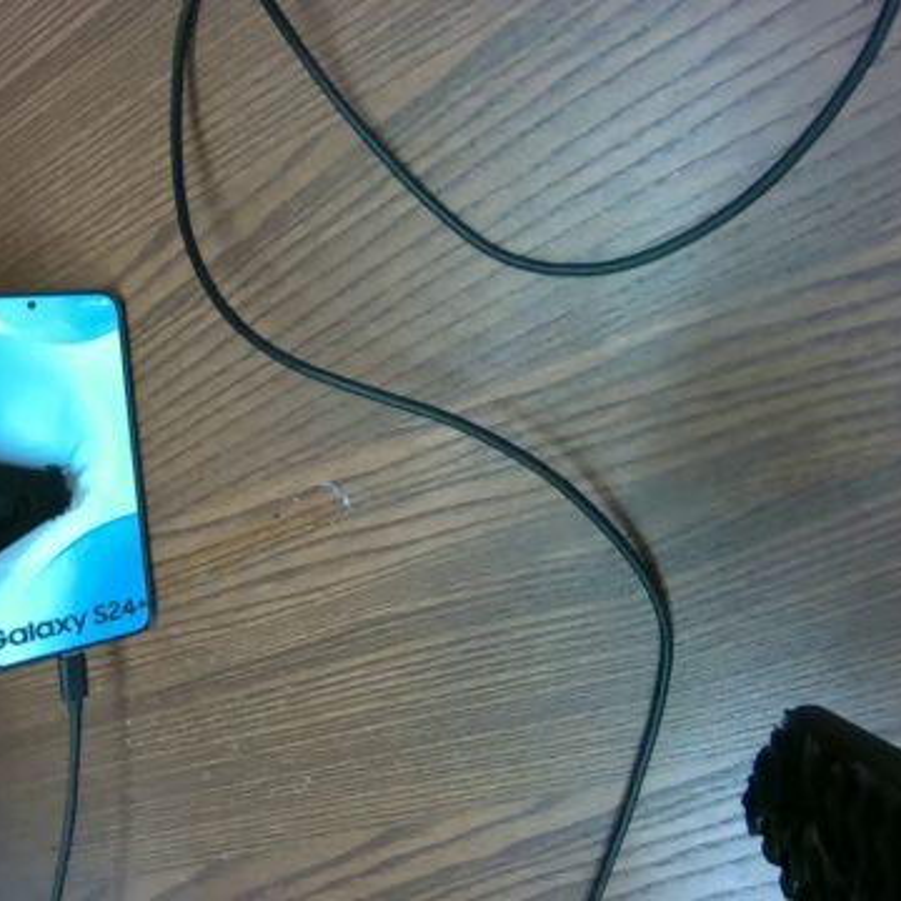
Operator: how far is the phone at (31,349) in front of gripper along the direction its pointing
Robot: I'd say 26.0 centimetres.
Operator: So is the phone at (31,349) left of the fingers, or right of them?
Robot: left
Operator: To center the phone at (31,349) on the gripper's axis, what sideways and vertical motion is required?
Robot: You'd move 15.2 centimetres to the left and 3.5 centimetres down.
